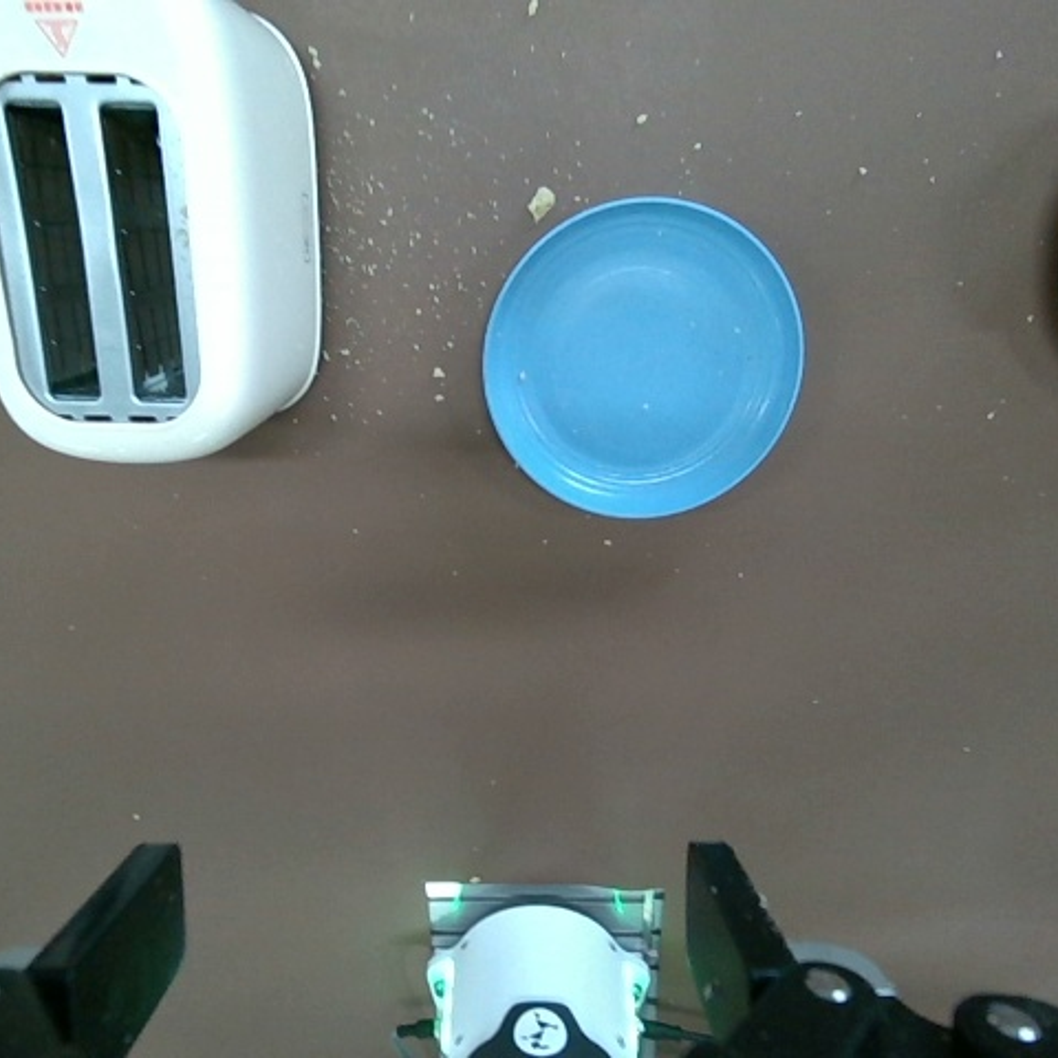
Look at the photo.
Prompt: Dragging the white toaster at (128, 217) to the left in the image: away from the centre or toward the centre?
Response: away from the centre

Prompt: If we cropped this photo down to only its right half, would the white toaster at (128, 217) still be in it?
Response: no

